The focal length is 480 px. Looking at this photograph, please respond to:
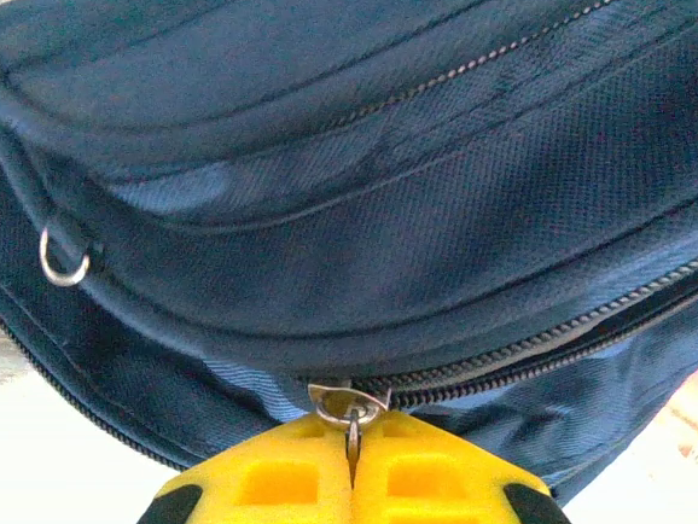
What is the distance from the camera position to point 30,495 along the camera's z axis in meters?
0.161

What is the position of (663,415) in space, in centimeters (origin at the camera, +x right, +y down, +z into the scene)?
(17.4, 8.5, 26.1)

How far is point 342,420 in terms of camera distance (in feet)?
0.266

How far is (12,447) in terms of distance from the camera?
0.530ft

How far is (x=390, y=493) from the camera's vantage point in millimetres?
65

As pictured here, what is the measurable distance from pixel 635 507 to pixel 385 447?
24.4 centimetres

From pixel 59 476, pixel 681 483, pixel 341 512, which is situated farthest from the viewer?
pixel 681 483

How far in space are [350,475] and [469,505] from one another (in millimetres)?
17

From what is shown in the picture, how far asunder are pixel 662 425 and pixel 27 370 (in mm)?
306

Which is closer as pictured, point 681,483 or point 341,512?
point 341,512

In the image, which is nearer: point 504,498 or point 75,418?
point 504,498

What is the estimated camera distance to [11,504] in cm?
15.9

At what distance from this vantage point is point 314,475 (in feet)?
0.227

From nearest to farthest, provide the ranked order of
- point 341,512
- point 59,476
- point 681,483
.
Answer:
point 341,512, point 59,476, point 681,483

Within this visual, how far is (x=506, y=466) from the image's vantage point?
0.221 ft

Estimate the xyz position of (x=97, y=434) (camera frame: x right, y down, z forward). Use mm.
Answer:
(-92, 63, 170)

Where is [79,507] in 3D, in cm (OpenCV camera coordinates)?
(-9.6, 8.7, 16.5)

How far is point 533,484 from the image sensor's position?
63 millimetres

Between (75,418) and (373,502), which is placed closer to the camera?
(373,502)

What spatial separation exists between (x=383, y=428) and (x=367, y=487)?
0.73 inches

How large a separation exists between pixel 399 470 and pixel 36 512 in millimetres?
157

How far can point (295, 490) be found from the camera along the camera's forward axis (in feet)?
0.233
